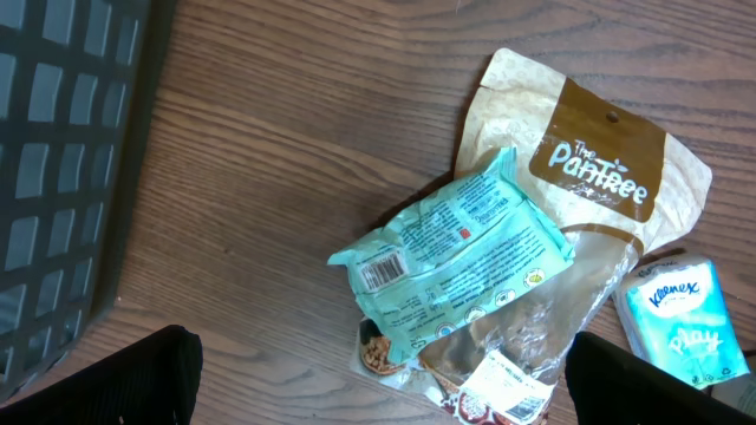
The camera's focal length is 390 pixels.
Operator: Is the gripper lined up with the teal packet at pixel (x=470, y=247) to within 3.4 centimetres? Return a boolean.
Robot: false
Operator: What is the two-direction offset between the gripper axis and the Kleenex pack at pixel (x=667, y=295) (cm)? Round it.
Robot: 17 centimetres right / 7 centimetres down
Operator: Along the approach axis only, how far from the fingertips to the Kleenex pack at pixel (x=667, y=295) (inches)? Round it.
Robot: 4 inches
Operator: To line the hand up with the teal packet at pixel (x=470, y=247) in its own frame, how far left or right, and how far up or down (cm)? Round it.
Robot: 5 centimetres right / 4 centimetres down
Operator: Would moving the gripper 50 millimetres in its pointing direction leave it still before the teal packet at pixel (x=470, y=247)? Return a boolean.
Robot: true
